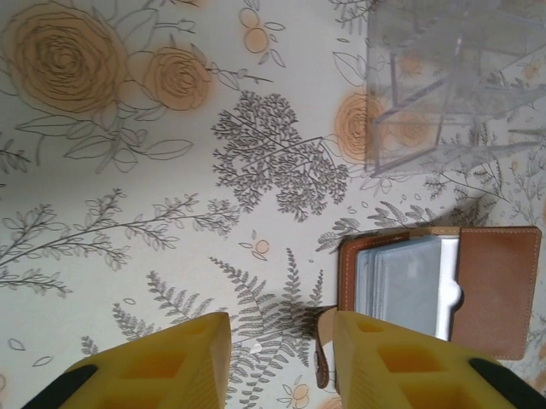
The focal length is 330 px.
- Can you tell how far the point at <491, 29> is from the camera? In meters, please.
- Looks like 0.239 m.
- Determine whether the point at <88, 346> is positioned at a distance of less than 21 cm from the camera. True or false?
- true
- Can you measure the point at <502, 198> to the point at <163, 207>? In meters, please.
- Around 0.275 m.
